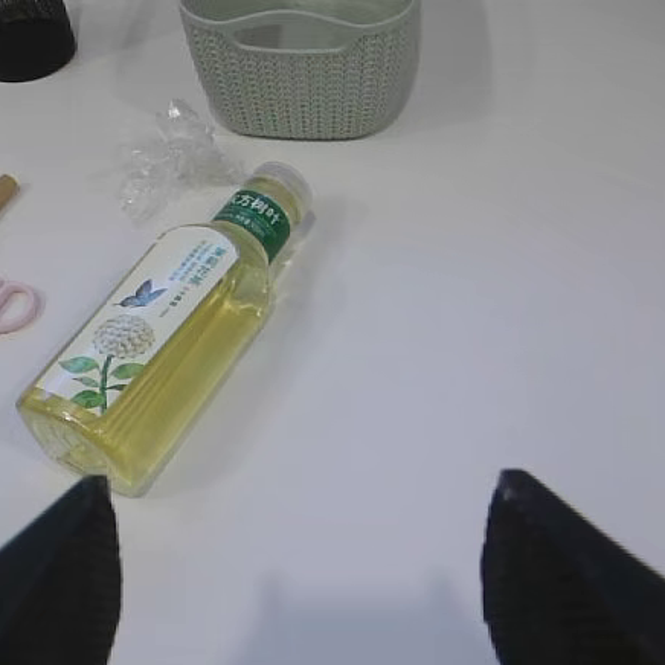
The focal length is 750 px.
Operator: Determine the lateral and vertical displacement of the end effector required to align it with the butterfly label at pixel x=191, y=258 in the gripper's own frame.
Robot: Left: 4.8 cm, down: 4.5 cm
